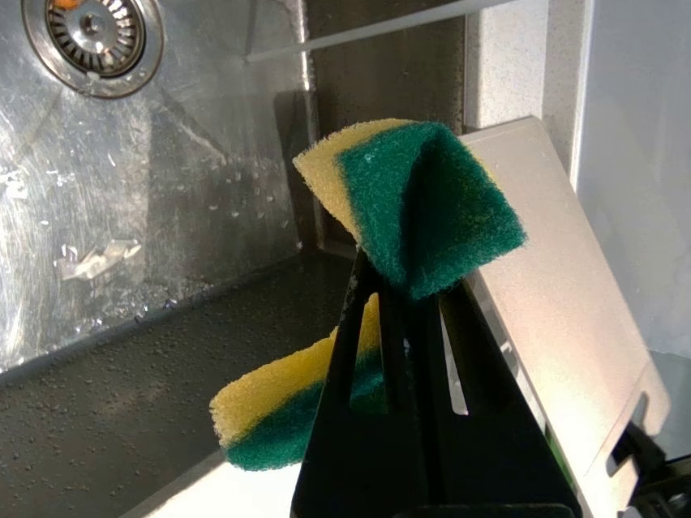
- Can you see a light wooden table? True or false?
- False.
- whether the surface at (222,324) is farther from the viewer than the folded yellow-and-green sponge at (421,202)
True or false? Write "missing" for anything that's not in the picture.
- True.
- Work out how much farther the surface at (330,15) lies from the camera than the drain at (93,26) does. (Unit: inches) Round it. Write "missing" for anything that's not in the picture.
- 5 inches.
